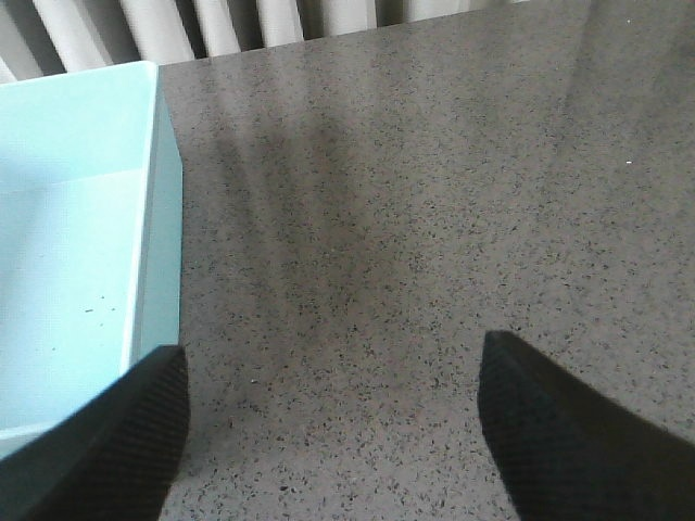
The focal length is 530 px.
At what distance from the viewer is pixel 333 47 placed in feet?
2.120

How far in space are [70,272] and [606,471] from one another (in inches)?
17.00

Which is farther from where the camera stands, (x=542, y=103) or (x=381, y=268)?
(x=542, y=103)

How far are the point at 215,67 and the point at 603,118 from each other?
42.8 centimetres

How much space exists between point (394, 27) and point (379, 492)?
54.8 cm

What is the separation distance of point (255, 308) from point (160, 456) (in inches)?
11.50

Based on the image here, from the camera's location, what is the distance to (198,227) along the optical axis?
44.9 cm

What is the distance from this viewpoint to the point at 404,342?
356mm

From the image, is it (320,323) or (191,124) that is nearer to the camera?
(320,323)

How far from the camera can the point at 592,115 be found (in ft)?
1.676

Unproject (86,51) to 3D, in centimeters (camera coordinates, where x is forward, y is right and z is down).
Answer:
(64.1, -31.3, -22.1)

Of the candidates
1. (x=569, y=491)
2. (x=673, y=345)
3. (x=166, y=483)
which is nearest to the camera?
(x=569, y=491)

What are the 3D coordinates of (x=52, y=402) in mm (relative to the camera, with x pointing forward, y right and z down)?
(344, -189, 106)

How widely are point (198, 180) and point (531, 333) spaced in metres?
0.316

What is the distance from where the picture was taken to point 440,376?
1.106 ft

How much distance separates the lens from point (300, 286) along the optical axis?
39.6 centimetres

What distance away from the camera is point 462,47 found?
619 mm

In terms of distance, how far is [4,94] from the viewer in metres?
0.435

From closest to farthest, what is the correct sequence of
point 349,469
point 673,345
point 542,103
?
1. point 349,469
2. point 673,345
3. point 542,103

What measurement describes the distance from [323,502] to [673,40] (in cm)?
60.2

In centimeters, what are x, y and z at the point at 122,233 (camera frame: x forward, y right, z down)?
(44.6, -18.8, -0.2)

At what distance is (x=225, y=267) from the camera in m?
0.414

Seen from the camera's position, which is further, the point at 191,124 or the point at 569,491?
the point at 191,124
